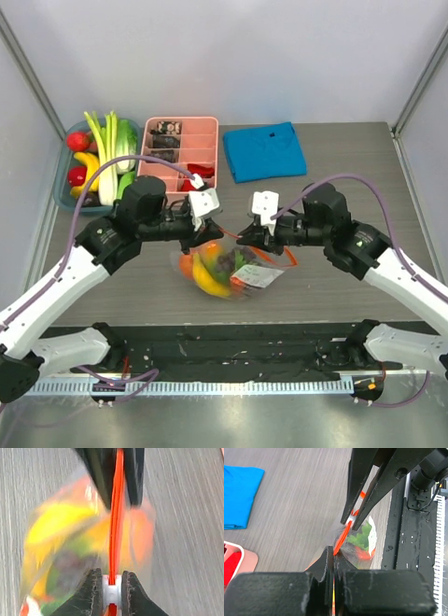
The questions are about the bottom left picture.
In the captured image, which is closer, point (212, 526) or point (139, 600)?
point (139, 600)

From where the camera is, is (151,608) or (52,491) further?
(52,491)

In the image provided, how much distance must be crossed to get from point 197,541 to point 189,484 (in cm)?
9.4

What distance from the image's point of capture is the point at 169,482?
48.1 cm

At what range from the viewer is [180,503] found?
0.469 m

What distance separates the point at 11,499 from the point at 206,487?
287 mm

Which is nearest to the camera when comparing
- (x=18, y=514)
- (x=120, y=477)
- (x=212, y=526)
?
(x=120, y=477)

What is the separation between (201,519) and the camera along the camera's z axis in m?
0.464

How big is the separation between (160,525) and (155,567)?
63 millimetres

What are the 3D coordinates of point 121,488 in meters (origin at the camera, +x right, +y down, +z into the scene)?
(0.004, -0.019, 0.138)

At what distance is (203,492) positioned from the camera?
18.98 inches

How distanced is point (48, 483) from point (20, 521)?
6.8 cm

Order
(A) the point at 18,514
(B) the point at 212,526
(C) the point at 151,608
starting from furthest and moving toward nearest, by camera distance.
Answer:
(B) the point at 212,526, (A) the point at 18,514, (C) the point at 151,608

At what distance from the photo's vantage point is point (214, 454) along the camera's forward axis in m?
0.514

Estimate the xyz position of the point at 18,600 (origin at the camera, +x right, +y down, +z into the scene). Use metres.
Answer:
(-0.113, 0.083, 0.386)

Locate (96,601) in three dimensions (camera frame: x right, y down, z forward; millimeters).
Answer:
(-5, 23, 104)

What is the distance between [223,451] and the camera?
50.6 centimetres

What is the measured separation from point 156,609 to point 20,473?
1.303 feet

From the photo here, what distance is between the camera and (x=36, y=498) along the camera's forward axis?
44.0cm

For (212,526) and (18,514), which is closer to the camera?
(18,514)

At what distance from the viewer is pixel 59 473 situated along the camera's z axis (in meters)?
0.460

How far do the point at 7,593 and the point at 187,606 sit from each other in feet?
0.748

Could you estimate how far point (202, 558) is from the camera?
0.440m
